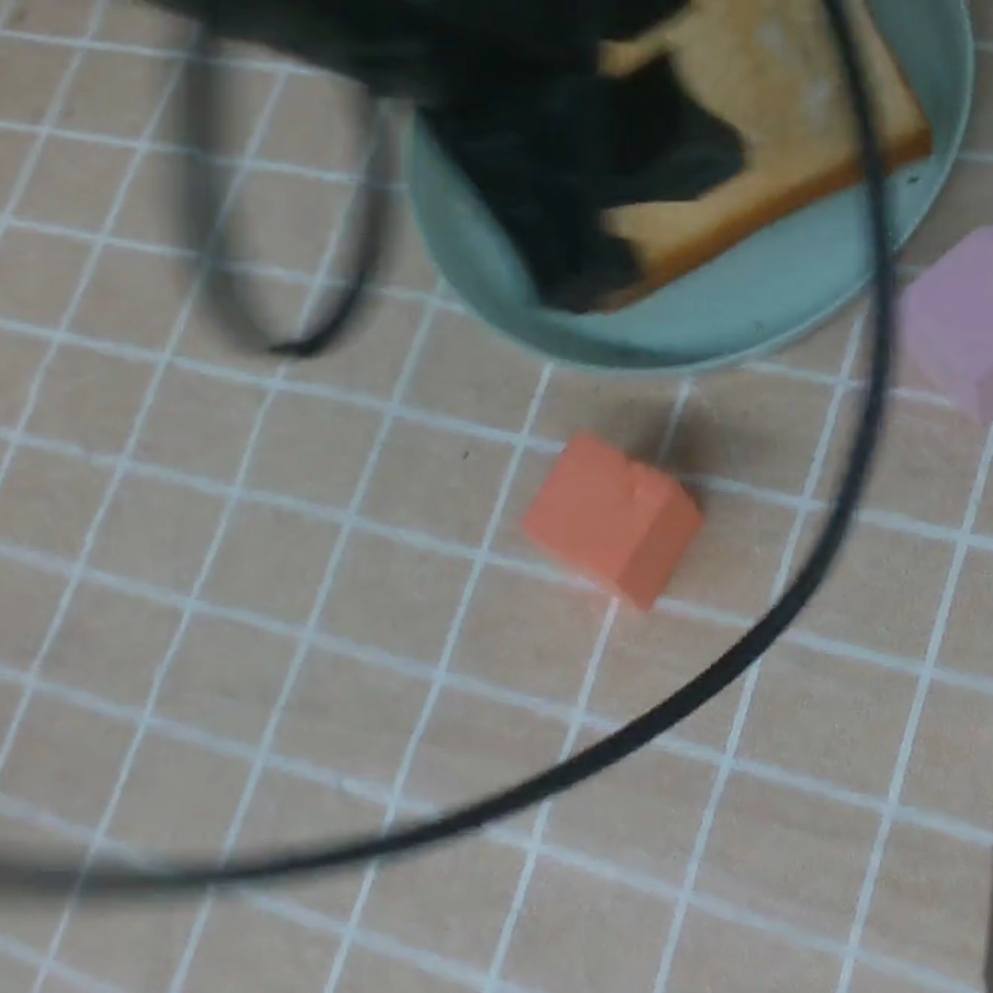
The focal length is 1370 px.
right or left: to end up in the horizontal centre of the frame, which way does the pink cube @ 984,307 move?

left

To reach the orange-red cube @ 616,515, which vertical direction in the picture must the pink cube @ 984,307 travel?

down

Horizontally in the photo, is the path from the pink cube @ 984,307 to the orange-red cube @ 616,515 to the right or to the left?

left

